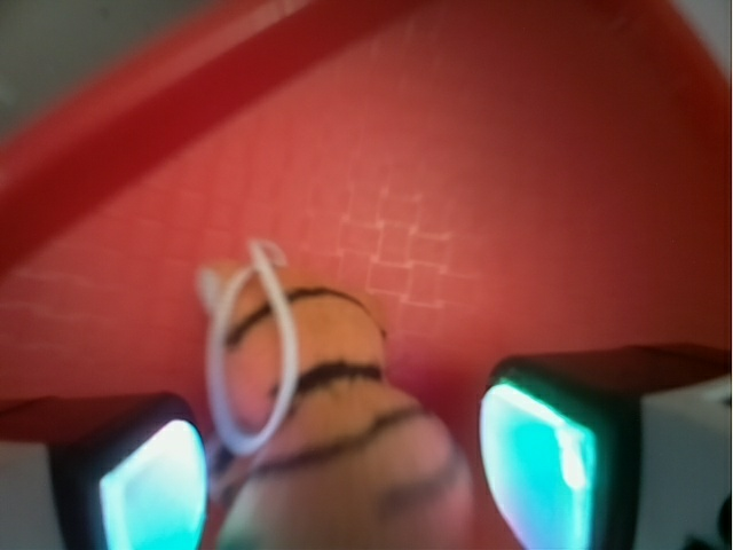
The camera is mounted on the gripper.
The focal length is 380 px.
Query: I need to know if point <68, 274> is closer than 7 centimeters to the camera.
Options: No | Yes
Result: No
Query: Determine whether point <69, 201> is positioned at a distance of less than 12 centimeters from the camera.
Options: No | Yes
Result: Yes
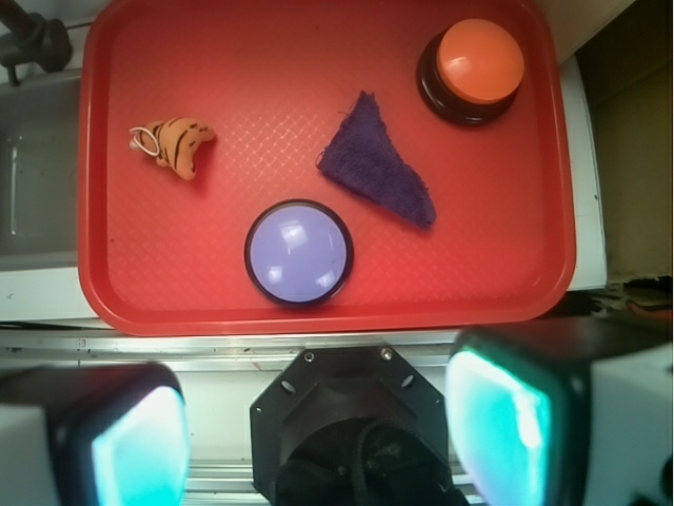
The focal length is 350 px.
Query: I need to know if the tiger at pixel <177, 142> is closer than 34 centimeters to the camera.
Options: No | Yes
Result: Yes
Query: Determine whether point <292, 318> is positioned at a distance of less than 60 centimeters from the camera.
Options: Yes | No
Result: Yes
